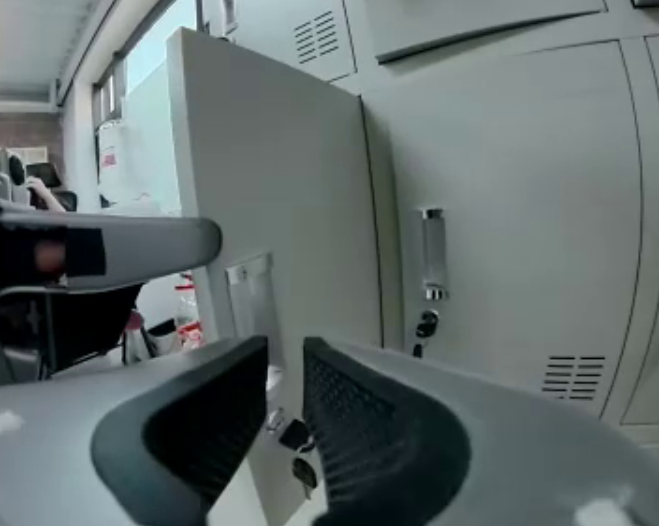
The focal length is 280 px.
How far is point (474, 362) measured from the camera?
1.118ft

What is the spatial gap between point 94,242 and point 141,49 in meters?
3.10

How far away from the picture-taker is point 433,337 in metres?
0.36

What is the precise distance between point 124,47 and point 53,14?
84.0cm

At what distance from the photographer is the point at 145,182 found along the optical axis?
1252 mm

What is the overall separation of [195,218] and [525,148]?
0.30 metres

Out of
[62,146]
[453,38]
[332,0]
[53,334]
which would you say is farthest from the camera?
[62,146]

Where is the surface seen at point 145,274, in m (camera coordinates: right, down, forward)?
(-0.079, 0.008, 0.110)

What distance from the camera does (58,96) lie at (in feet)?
8.30

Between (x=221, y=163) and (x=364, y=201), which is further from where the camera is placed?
(x=364, y=201)

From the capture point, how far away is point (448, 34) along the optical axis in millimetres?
230

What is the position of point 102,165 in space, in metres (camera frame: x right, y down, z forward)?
(-1.166, -0.456, 1.122)

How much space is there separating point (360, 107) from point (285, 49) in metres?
0.16

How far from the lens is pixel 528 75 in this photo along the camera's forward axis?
21.7 cm

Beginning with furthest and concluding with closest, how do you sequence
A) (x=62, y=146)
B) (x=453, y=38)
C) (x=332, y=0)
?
(x=62, y=146) → (x=332, y=0) → (x=453, y=38)

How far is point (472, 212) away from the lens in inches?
11.50

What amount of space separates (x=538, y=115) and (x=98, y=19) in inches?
130.32

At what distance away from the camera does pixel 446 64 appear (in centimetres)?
25.0

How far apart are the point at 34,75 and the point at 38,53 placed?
0.67m

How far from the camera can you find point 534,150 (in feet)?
0.79

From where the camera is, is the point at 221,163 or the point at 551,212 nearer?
the point at 221,163

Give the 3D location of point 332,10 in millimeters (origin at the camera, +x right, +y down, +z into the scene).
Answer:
(15, -328, 284)

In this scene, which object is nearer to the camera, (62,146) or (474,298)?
(474,298)
